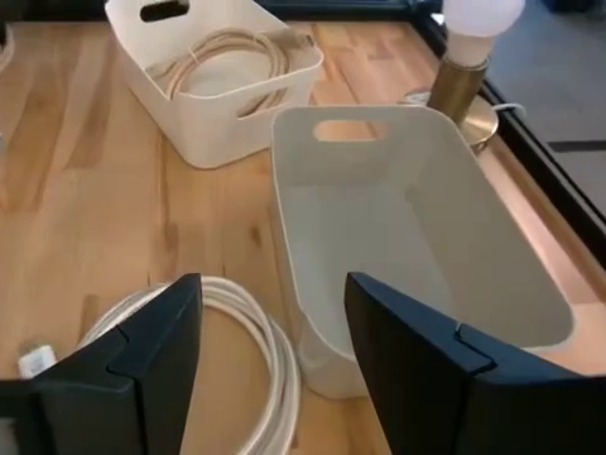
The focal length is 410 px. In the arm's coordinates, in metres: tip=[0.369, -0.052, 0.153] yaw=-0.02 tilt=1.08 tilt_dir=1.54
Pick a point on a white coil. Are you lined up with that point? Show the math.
White coil: at (220, 331)
Going straight down, the gripper lands at: (258, 448)
Error right in the picture ≈ -0.024 m
Error up in the picture ≈ 0.071 m
Picture right, in the arm's axes = (cos(yaw), sin(yaw)) = (cos(-0.02), sin(-0.02)) = (1.000, -0.020)
Picture up, in the arm's axes = (-sin(yaw), cos(yaw)) = (0.020, 1.000)
Move = error right × picture right + error up × picture up = -0.024 × (1.000, -0.020) + 0.071 × (0.020, 1.000) = (-0.023, 0.071) m
Target = tip + move = (0.369, -0.052) + (-0.023, 0.071) = (0.346, 0.019) m
Length of the move = √((-0.023)² + 0.071²) = 0.075 m
Lined up (within 0.02 m)? 0.075 ≥ 0.02, so no
